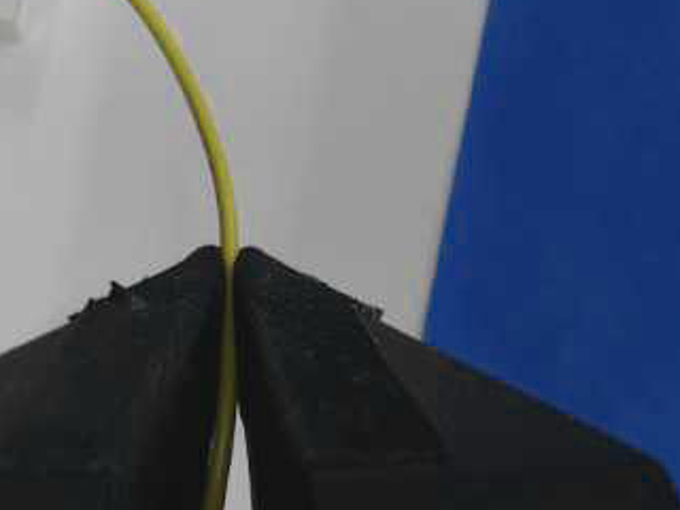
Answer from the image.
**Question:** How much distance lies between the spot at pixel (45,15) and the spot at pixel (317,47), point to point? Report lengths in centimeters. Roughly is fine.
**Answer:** 5

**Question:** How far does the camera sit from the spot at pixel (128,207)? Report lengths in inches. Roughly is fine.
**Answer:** 10

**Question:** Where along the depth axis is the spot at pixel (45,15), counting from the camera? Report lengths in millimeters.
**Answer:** 258

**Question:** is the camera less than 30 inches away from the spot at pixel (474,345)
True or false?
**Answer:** True

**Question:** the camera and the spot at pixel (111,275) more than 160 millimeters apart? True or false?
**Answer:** True

